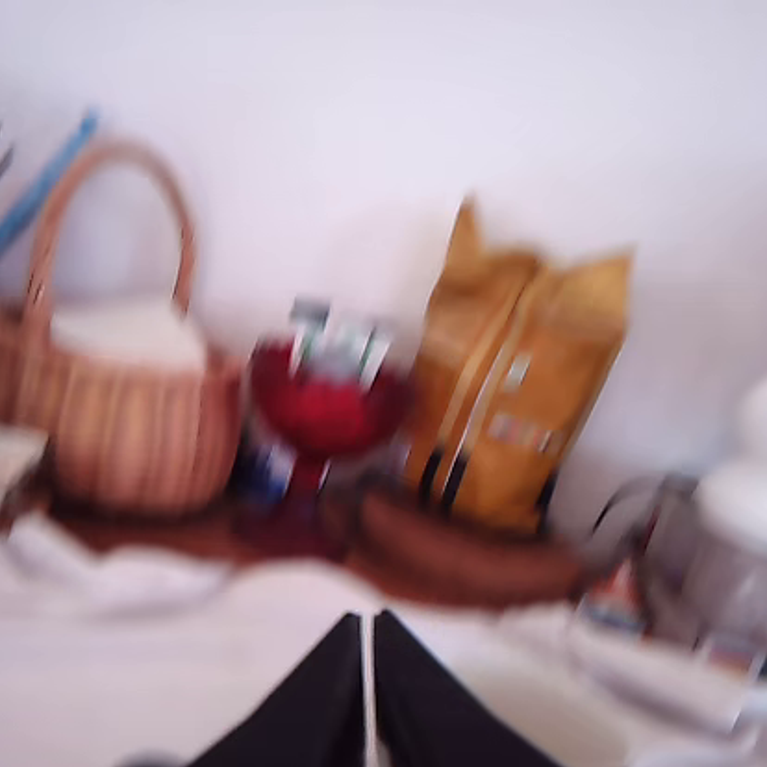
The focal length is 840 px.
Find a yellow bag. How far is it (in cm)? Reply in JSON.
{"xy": [525, 334], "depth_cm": 63.2}
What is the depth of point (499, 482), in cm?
65.6
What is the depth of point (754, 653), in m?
0.539
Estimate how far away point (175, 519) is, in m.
0.624
